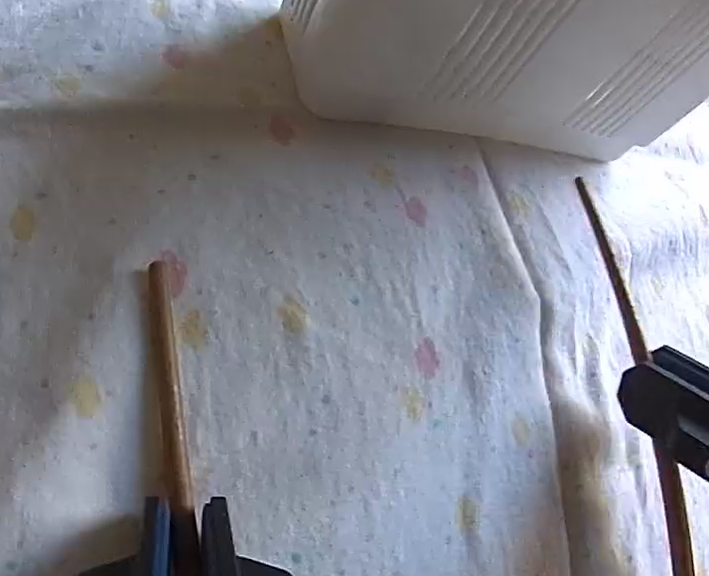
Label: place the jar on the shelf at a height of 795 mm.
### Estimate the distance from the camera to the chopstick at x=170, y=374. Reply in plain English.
Roughly 129 millimeters from the viewpoint.

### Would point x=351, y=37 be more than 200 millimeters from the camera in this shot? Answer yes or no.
No.

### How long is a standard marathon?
About 42.2 kilometres

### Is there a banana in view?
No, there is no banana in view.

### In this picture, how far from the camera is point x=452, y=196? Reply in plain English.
It's about 181 millimeters away.

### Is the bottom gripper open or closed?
It is nearly closed, with its fingers on either side of what it holds.

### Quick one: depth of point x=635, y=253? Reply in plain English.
Approximately 207 millimeters.

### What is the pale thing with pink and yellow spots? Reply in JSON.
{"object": "cloth"}

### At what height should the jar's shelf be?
The jar's shelf should be at a height of 795 mm.

